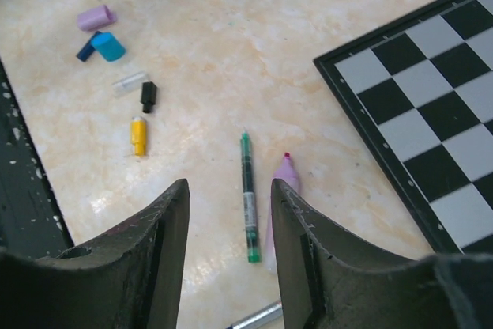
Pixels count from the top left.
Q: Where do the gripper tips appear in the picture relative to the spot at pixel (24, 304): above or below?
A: Above.
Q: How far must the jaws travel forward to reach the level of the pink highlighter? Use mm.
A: 93mm.
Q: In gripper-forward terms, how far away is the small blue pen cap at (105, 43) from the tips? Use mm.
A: 247mm.
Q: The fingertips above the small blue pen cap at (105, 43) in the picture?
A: No.
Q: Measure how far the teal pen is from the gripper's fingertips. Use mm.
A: 162mm.
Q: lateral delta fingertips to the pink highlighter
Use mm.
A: Right 46mm.
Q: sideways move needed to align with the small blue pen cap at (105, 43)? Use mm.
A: Left 145mm.
